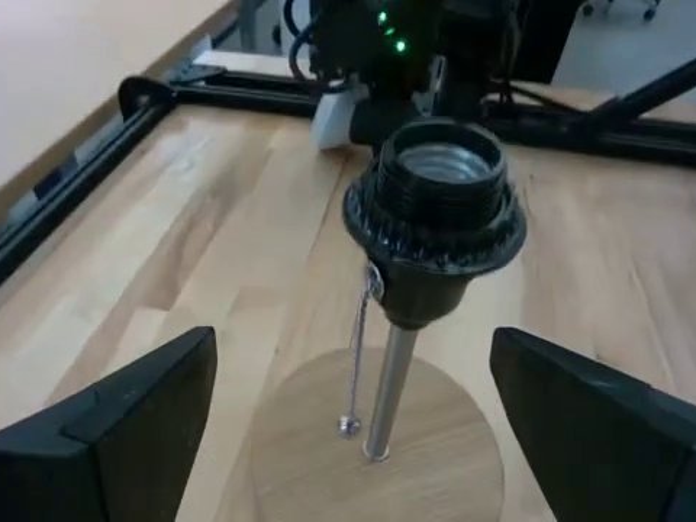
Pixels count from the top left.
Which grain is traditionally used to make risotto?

Short-grain rice, such as arborio

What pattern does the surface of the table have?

It has wood grain in joined strips of lighter and darker tan.

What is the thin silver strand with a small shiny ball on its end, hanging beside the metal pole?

It is a pull chain for switching the lamp on and off.

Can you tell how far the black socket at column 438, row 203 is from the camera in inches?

4.7 inches

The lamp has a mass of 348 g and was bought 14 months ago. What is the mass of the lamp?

348 g

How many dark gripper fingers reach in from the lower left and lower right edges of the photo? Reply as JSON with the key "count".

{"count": 2}

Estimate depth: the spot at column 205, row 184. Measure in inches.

19.2 inches

